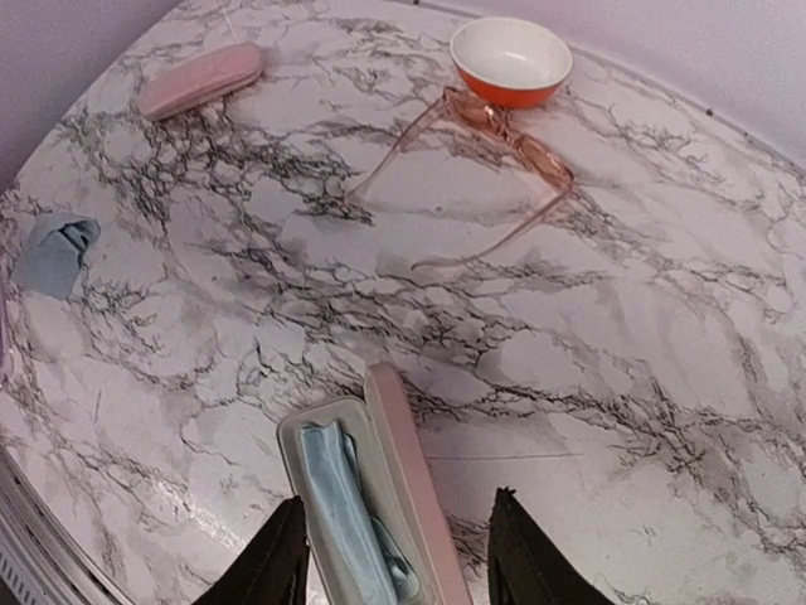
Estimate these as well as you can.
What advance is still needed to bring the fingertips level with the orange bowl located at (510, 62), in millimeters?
393

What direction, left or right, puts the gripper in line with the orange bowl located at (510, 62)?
right

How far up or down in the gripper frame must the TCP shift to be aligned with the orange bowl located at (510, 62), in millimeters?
135 up

